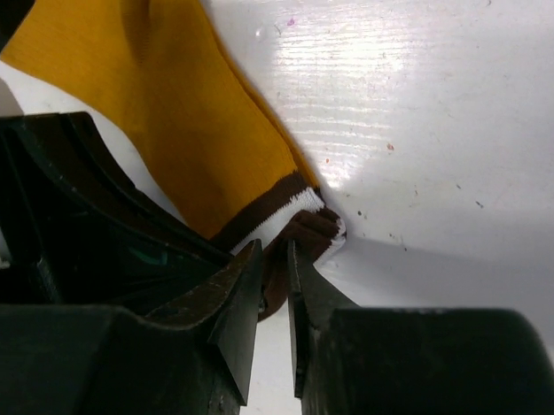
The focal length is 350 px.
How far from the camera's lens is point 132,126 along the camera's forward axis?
20.4 centimetres

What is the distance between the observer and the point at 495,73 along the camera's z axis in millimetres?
115

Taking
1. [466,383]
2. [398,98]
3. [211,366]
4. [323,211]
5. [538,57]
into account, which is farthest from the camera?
[323,211]

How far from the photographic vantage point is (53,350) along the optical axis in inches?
1.27

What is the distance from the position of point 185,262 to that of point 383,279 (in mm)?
88

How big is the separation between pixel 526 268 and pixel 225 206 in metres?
0.13

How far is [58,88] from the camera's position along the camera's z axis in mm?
234

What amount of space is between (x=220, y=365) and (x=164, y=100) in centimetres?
14.8

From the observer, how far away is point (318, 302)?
8.3 cm

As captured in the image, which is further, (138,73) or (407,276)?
(138,73)

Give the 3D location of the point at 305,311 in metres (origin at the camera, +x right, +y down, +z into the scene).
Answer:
(0.006, 0.023, 0.076)

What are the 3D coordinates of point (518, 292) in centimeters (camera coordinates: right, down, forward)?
(9.2, 3.2, 12.9)

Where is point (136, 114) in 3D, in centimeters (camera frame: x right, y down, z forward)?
(-7.9, -5.3, 19.9)

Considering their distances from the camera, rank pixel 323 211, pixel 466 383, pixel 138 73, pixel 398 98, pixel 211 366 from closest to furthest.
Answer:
pixel 466 383 < pixel 211 366 < pixel 398 98 < pixel 323 211 < pixel 138 73

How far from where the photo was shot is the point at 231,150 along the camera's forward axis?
17.3 centimetres

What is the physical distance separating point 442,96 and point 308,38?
59 millimetres

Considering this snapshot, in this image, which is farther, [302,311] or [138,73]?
[138,73]

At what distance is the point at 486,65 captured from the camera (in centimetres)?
11.6

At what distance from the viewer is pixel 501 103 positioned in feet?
0.38

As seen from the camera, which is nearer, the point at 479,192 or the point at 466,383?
the point at 466,383

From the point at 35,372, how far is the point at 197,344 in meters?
0.03

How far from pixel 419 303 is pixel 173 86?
15.9cm

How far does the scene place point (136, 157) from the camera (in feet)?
0.70
